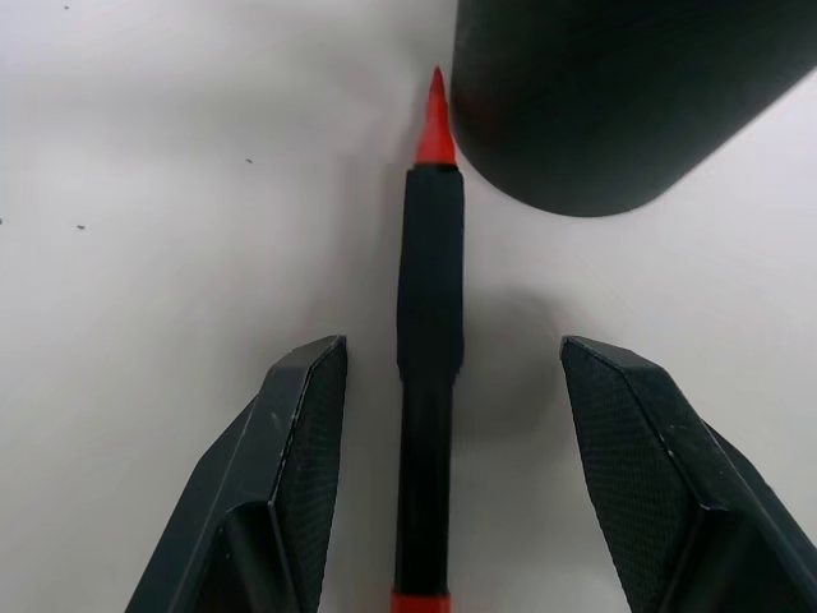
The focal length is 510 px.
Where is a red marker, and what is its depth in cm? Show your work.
Pixel: (429, 290)
Edges: (397, 340), (462, 341)
Size in pixels = sqrt((462 - 397)^2 + (341 - 340)^2) = 65 px
Real size: about 1.2 cm
Depth = focal length * real size / size in pixels = 510 * 1.2 / 65 = 9.4 cm
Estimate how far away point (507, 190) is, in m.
0.113
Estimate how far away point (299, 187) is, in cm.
11.2
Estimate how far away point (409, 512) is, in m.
0.087
